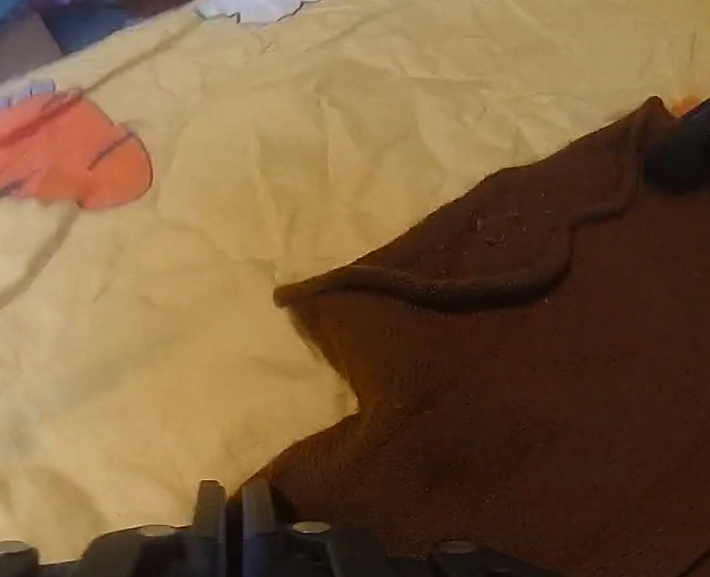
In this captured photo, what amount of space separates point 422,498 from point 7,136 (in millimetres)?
298

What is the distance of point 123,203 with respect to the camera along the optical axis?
25.5cm

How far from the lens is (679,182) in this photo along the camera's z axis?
208 millimetres

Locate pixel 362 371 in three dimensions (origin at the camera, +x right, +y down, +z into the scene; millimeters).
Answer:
(2, 21, 171)

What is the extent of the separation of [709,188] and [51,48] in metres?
1.822

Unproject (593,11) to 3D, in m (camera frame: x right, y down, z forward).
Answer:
(0.132, -0.147, 0.321)

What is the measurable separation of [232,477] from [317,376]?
0.037m

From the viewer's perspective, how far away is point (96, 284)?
222 millimetres

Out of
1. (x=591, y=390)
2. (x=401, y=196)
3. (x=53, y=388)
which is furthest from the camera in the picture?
(x=401, y=196)

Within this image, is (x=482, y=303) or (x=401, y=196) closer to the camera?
(x=482, y=303)

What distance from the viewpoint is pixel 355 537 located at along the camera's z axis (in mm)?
102

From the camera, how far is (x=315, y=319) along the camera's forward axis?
0.612 ft

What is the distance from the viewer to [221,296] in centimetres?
20.8

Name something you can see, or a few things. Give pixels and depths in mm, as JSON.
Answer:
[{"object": "brown sweater", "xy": [645, 386], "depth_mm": 160}]

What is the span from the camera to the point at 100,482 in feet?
0.536

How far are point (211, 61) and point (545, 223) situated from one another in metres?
0.214

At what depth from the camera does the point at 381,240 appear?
8.57 inches

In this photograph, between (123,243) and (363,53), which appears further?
(363,53)
